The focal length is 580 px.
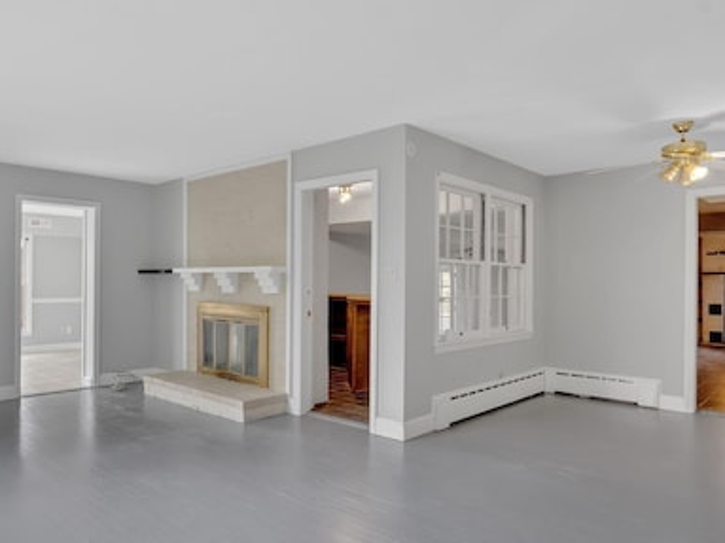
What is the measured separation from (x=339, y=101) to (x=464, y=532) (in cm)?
269

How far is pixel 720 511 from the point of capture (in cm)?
332

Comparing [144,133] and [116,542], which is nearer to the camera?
[116,542]

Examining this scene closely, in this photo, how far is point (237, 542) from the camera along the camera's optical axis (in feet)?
8.72

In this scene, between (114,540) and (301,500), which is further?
(301,500)

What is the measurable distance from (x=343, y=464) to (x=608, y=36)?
2902 mm

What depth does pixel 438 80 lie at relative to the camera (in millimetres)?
3528

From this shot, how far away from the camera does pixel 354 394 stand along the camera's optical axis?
6.11 meters

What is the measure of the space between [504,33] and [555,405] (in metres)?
4.14

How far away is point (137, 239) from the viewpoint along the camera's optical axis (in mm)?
6765

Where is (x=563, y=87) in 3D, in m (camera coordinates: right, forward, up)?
(1.20, 3.70, 1.12)

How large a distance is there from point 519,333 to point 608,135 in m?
2.23

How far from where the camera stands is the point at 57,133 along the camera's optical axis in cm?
449

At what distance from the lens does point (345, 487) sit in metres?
3.45

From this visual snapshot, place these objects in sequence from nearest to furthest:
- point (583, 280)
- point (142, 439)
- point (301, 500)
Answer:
point (301, 500), point (142, 439), point (583, 280)

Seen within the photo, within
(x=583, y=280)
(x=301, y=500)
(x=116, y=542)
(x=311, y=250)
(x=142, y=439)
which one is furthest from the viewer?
(x=583, y=280)

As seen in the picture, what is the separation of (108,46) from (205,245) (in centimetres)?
357

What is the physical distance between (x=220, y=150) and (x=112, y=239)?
215 cm

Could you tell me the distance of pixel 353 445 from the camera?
14.1 feet

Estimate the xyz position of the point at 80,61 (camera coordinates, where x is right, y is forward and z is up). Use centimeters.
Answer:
(-157, 306, 116)

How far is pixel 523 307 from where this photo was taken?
6419 millimetres

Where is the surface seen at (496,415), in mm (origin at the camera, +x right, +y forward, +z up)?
(1213, 5485, -1335)
